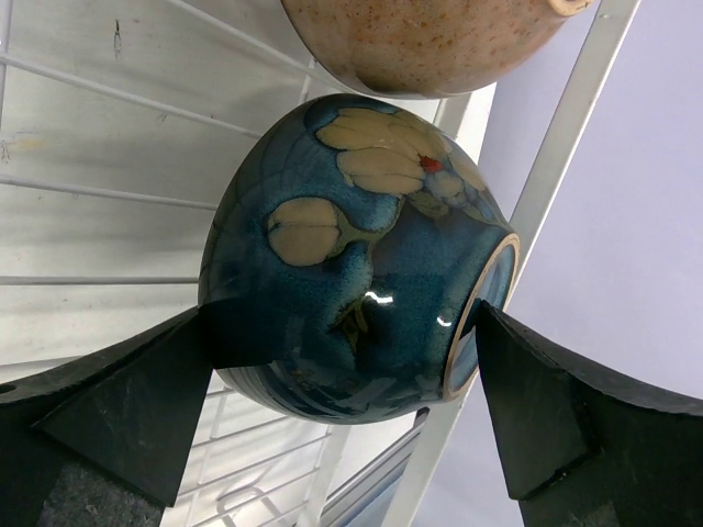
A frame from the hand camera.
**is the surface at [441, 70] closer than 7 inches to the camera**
yep

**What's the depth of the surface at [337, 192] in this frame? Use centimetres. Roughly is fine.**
~11 centimetres

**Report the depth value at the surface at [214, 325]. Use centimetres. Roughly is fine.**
~13 centimetres

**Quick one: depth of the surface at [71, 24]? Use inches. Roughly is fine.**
~5 inches

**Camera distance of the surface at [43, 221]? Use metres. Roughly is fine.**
~0.15 metres

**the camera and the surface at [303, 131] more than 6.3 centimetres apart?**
yep

